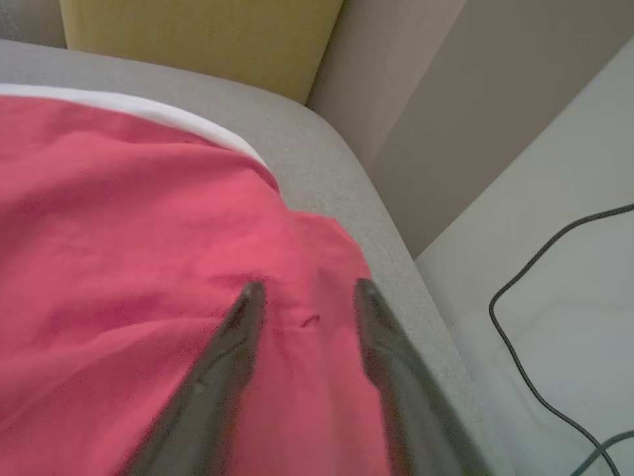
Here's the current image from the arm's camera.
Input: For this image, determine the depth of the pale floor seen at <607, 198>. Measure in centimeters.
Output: Around 37.6 cm.
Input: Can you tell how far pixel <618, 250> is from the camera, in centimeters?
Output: Roughly 34.6 cm.
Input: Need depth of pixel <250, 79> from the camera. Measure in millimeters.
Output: Around 422 mm.
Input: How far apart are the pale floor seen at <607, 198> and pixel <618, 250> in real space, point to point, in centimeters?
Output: Just about 6.7 cm.
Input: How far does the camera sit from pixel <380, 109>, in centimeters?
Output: 38.3 cm from the camera.
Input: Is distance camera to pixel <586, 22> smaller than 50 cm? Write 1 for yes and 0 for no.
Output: 1
